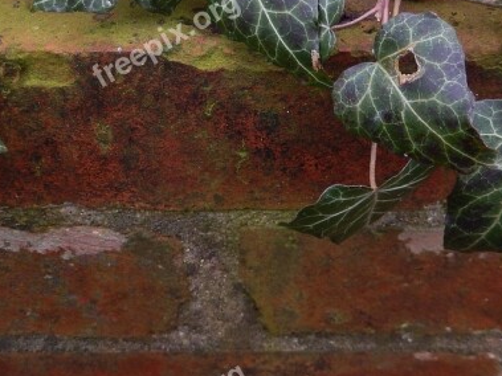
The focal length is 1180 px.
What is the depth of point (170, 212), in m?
0.39
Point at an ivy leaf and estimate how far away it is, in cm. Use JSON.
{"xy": [415, 95], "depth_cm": 32.6}
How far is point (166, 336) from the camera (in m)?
0.43
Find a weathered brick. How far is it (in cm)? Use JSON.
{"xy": [134, 111], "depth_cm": 36.5}
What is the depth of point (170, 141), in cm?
37.2
